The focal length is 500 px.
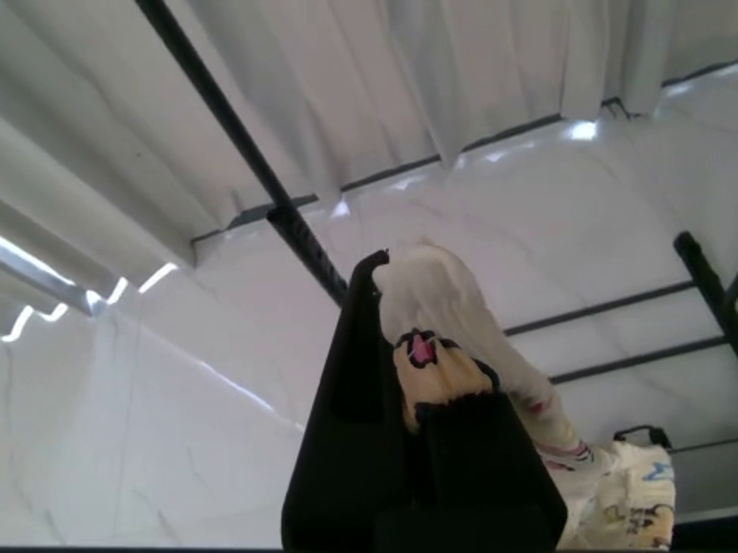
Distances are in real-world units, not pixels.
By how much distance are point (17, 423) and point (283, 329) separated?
3.194 feet

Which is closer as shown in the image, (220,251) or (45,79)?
(45,79)

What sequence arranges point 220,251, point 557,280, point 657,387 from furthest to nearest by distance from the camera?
1. point 220,251
2. point 557,280
3. point 657,387

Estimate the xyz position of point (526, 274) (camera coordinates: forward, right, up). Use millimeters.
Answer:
(1310, 410, 5)

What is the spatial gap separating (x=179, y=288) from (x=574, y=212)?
1244 mm

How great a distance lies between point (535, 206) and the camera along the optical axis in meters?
1.40

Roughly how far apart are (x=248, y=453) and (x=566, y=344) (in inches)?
33.53

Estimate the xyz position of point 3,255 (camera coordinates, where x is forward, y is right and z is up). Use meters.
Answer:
(1.467, -1.125, 0.064)

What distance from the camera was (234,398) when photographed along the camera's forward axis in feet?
4.55

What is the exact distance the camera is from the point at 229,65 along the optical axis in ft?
3.86

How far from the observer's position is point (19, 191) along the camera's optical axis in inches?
51.08

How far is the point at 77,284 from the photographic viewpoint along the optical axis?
5.323 ft

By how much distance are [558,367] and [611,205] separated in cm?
47.8

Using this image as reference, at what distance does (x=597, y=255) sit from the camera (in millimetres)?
1274

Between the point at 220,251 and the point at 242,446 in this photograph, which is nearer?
the point at 242,446

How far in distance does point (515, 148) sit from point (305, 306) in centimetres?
79.3

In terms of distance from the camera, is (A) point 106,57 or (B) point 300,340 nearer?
(A) point 106,57

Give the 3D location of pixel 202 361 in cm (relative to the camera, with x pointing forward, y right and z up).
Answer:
(148.1, -50.6, -25.9)

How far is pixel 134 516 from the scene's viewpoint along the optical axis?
4.258 feet

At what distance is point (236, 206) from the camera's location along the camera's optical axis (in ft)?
5.41

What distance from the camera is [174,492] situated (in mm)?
1299

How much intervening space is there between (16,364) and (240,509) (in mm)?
1075

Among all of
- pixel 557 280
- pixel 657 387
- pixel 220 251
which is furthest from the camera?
pixel 220 251
